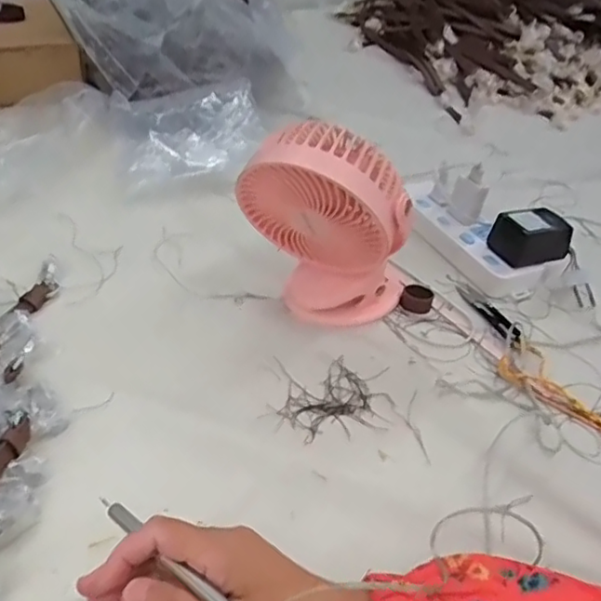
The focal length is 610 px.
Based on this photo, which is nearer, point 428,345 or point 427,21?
point 428,345

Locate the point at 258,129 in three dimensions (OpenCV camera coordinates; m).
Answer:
(-0.053, -0.214, 0.768)

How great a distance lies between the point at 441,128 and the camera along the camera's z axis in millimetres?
957

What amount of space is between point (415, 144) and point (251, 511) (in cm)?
72.7

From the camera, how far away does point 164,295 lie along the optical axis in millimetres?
592

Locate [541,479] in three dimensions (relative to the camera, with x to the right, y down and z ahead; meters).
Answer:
(0.184, 0.137, 0.468)

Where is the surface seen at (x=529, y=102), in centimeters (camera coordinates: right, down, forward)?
(37.8, -32.6, 101.2)

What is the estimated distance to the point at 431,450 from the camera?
479 millimetres

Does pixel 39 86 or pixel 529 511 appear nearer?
pixel 529 511

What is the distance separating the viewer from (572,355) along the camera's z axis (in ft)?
1.890

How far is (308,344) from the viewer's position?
555mm

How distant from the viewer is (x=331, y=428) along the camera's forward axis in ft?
1.616

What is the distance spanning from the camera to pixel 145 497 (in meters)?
0.439

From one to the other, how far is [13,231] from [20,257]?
1.87 inches

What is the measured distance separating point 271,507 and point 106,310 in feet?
0.846

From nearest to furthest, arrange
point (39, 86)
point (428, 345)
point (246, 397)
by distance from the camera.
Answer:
point (246, 397)
point (428, 345)
point (39, 86)

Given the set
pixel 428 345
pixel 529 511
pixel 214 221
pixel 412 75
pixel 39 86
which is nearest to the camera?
pixel 529 511

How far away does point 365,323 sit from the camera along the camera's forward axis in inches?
22.70

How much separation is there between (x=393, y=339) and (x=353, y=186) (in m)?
0.173

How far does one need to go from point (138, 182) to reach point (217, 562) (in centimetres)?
49.4

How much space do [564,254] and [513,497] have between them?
29.4 cm

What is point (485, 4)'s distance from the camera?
114.5 cm

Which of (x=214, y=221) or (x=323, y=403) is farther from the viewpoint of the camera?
(x=214, y=221)
